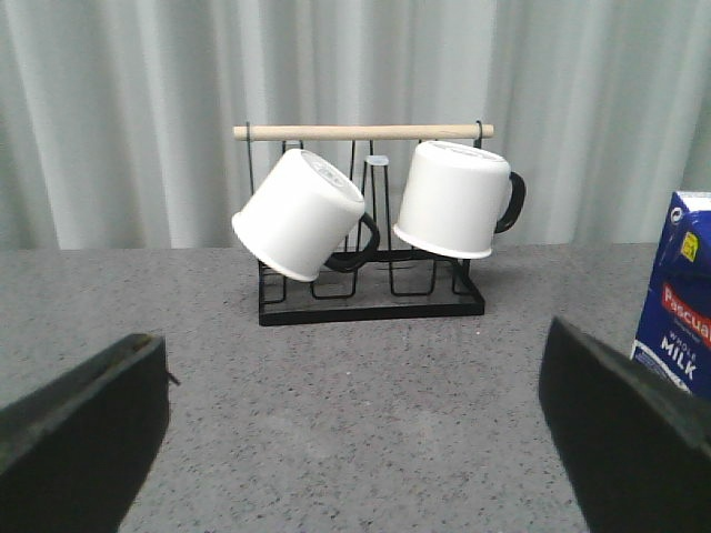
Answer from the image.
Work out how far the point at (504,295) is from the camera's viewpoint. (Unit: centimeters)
Around 59.9 centimeters.
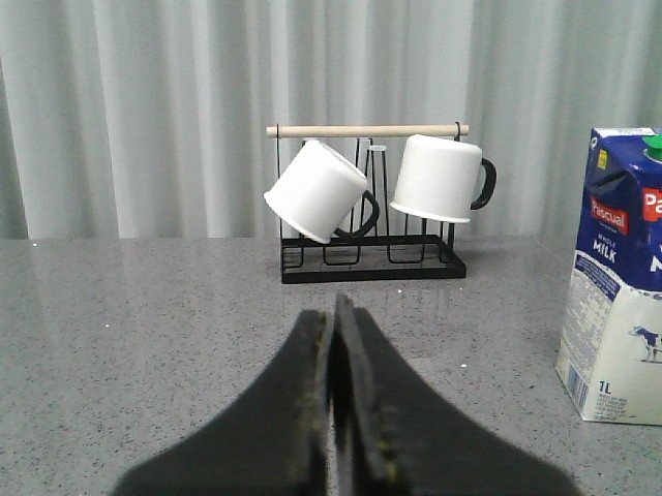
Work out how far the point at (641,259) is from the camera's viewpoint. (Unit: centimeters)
Around 32.9 centimeters.
